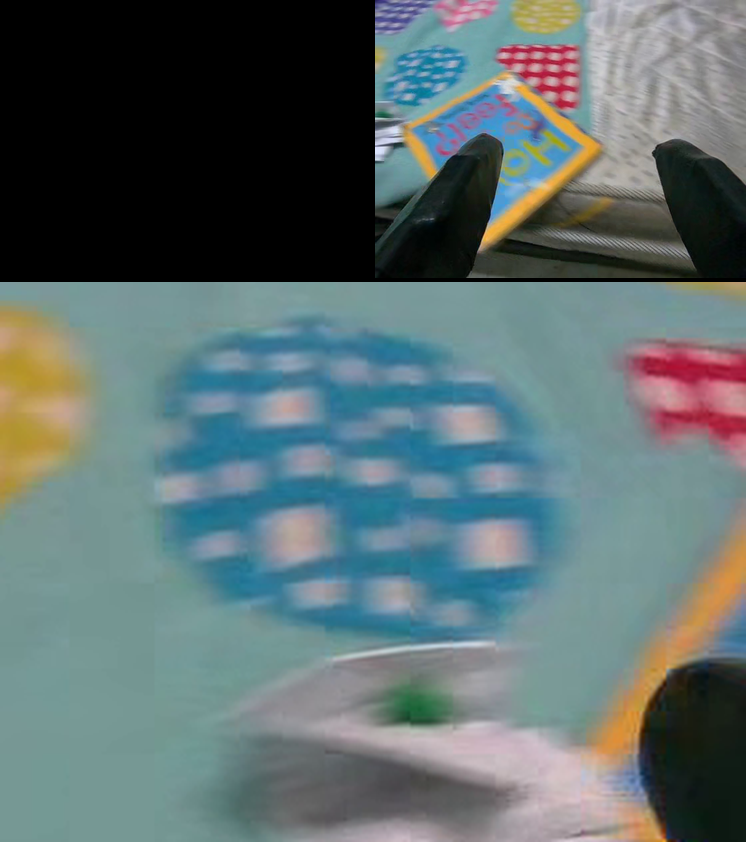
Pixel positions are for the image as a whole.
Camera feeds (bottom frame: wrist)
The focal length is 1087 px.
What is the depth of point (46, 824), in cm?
26.7
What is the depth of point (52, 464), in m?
0.334
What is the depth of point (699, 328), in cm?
42.3
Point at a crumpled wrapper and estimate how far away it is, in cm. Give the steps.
Pixel: (432, 811)
Opposite edges: (238, 806), (621, 806)
Apparent size = 621 - 238 = 383 px
Real size ≈ 9.4 cm
Distance from the camera = focal length × real size / apparent size = 1087 × 9.4 / 383 = 26.7 cm
